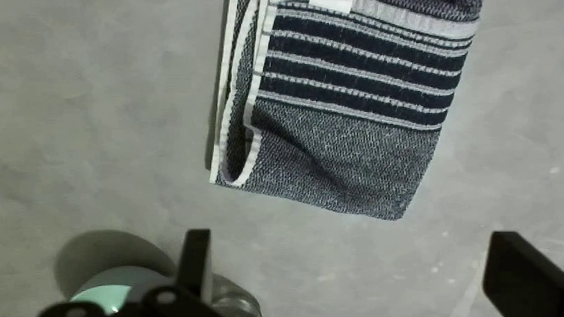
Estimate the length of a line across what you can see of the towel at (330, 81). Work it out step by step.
Real size: about 21.4 cm
Endpoints: (221, 60), (450, 105)
Size in pixels = sqrt((450 - 221)^2 + (105 - 60)^2) = 233 px
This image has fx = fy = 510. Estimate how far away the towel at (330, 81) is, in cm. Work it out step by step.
Distance from the camera = focal length * real size / size in pixels = 510 * 21.4 / 233 = 46.8 cm
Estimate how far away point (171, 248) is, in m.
0.618
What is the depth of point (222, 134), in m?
0.489
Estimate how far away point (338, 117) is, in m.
0.481
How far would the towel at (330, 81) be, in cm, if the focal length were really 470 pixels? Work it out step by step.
Distance from the camera = focal length * real size / size in pixels = 470 * 21.4 / 233 = 43.2 cm
